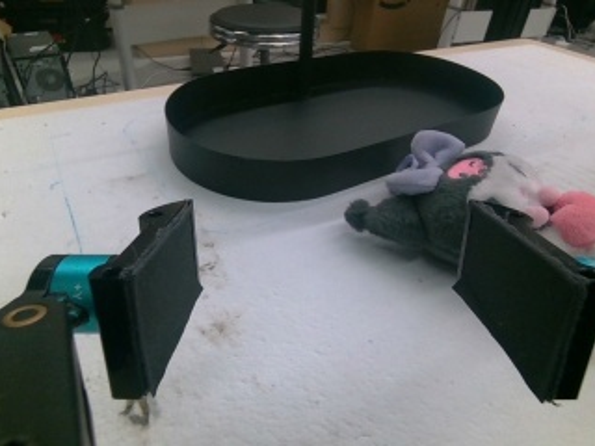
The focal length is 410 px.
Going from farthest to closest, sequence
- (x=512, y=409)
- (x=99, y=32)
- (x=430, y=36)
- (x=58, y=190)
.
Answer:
(x=430, y=36)
(x=99, y=32)
(x=58, y=190)
(x=512, y=409)

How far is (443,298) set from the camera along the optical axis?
0.660 ft

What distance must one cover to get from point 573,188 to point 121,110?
362mm

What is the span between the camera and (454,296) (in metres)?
0.203

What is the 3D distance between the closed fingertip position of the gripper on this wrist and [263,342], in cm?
8.0

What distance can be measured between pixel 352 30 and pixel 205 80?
8.528 feet

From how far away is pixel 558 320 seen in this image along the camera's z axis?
7.2cm

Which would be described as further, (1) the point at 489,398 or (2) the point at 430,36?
(2) the point at 430,36

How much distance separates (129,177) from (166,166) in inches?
1.03

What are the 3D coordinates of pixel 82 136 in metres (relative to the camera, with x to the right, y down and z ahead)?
(-0.164, -0.066, 0.305)

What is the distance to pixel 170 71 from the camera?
2.127 meters

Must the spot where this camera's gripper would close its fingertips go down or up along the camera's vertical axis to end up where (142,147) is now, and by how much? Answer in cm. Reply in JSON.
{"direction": "up", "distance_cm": 6.3}

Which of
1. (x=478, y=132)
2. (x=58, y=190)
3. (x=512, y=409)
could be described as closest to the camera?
(x=512, y=409)

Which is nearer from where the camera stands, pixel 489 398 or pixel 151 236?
pixel 151 236

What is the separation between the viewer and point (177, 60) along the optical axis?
2.259 metres

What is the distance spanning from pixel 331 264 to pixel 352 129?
0.539 feet

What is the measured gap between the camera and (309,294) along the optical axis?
198 millimetres

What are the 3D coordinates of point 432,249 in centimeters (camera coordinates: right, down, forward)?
(6.9, 1.4, 20.8)

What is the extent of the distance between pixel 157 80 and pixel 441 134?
2.074 m

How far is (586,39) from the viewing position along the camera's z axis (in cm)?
321.8

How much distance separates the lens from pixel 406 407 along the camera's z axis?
15.6cm

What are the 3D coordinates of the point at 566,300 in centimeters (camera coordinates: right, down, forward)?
(4.7, 1.3, 7.0)

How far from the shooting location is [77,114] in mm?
334

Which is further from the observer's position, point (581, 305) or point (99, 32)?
point (99, 32)

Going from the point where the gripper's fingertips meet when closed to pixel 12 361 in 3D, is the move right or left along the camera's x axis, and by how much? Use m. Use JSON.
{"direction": "left", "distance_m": 0.048}

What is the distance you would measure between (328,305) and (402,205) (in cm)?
6.7

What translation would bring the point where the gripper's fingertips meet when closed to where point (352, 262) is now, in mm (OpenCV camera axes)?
(21, 14, 103)
